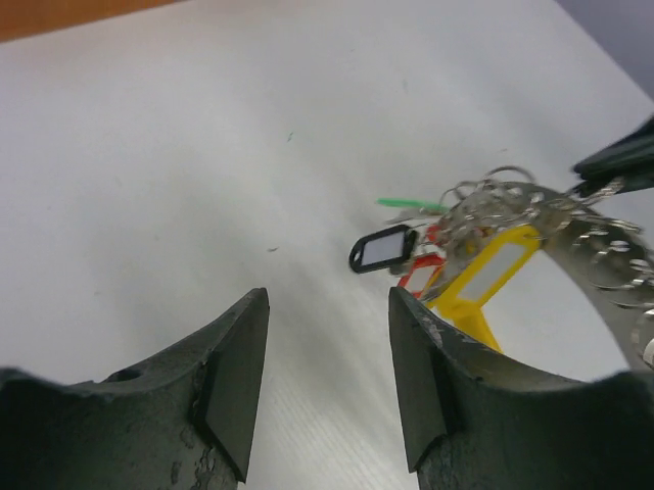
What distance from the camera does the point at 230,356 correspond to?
0.092 metres

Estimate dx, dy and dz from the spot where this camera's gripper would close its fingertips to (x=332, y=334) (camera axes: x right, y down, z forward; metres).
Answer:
(0.002, 0.036, 0.096)

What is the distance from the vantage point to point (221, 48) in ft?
1.019

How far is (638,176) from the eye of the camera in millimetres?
124

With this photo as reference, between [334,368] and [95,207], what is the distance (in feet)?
0.550

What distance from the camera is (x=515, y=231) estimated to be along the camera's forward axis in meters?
0.144

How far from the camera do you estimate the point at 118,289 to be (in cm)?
21.5

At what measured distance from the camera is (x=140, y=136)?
0.256 metres

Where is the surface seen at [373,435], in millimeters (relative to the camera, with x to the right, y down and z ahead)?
(23, 110, 229)

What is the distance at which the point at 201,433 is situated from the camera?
72 millimetres

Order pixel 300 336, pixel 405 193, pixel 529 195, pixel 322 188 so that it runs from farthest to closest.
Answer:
pixel 405 193
pixel 322 188
pixel 300 336
pixel 529 195

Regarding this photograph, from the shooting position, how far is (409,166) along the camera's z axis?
0.325m

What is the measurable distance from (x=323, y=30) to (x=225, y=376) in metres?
0.353

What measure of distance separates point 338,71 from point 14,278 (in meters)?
0.276

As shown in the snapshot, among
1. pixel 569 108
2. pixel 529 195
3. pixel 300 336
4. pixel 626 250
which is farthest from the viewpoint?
pixel 569 108

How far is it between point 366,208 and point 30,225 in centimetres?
20.5

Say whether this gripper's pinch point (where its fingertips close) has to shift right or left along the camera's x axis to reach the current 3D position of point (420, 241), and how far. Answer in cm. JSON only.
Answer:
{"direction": "right", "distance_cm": 4.3}

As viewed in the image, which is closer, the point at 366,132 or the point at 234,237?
the point at 234,237

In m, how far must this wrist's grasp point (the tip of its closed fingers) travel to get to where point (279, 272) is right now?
0.106

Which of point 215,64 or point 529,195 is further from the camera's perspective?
point 215,64

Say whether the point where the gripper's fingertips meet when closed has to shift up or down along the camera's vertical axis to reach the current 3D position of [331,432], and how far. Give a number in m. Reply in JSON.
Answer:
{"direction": "down", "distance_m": 0.086}

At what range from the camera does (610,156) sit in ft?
0.417

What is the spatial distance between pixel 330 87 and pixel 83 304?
24.3 cm

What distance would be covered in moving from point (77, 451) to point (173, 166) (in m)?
0.236

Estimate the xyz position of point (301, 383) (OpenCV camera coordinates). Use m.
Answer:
(-0.018, 0.079, 0.227)

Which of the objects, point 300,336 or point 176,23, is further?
point 176,23

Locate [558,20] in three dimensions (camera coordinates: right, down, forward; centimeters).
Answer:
(30.3, -30.1, 53.1)
